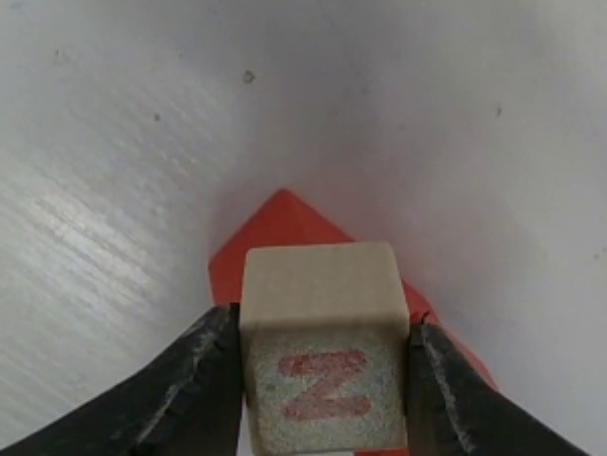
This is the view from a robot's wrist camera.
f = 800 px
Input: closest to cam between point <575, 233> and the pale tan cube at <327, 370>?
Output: the pale tan cube at <327, 370>
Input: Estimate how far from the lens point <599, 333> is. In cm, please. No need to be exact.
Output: 25 centimeters
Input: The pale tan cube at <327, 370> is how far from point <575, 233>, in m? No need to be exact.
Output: 0.12 meters
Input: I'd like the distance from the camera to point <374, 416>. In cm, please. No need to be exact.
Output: 14 centimeters
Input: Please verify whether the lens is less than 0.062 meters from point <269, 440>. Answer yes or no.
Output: no
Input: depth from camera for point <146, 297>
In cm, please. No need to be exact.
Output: 21 centimeters
